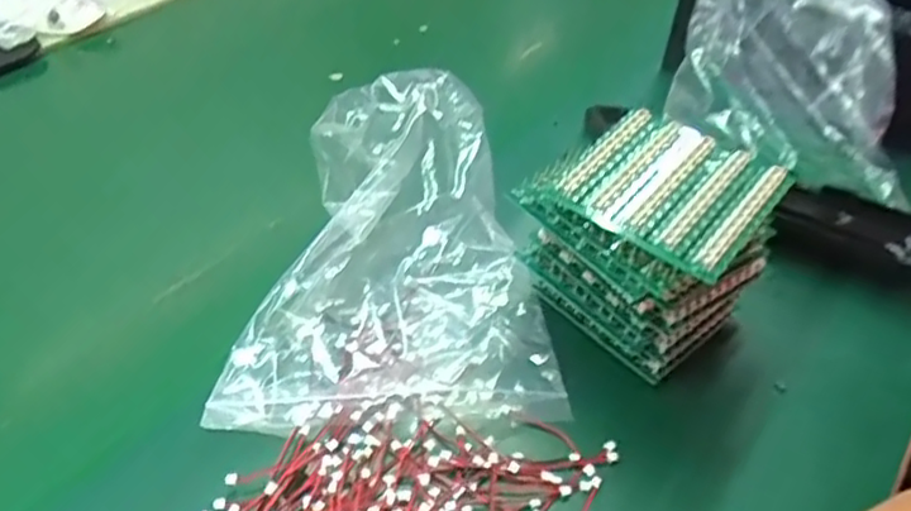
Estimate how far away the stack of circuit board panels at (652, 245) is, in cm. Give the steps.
Edge pixels: (787, 169), (630, 369)
Physical size ~ 13.0 cm
Size in the image = sqrt((787 - 630)**2 + (369 - 169)**2) = 254 px
Focal length ~ 740 px
Distance = focal length * physical size / size in the image = 740 * 13.0 / 254 = 37.9 cm
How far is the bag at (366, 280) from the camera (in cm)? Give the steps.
Edge pixels: (202, 412), (570, 410)
Physical size ~ 20.4 cm
Size in the image = sqrt((570 - 202)**2 + (412 - 410)**2) = 368 px
Distance = focal length * physical size / size in the image = 740 * 20.4 / 368 = 41.0 cm
